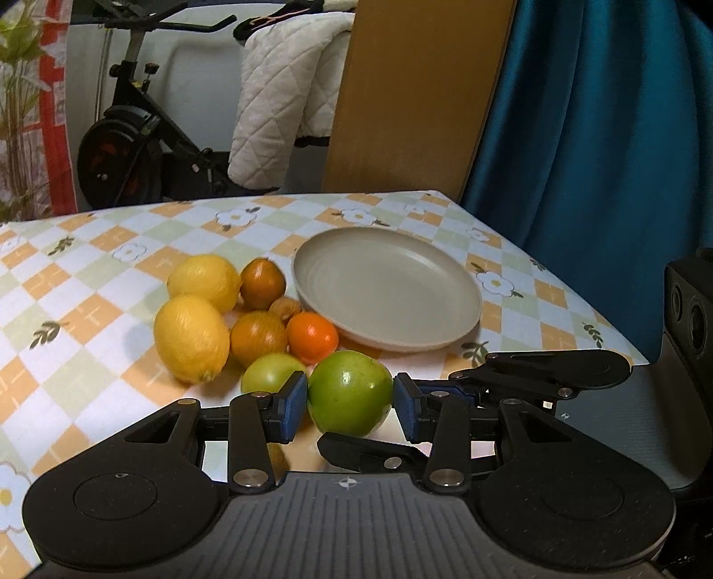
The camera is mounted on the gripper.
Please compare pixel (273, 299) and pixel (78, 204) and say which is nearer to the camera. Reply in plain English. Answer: Pixel (273, 299) is nearer.
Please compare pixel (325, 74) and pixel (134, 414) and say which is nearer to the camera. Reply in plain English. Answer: Pixel (134, 414) is nearer.
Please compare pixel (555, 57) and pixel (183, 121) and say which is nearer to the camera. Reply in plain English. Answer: Pixel (555, 57) is nearer.
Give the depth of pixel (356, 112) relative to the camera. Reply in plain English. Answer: 607 mm.
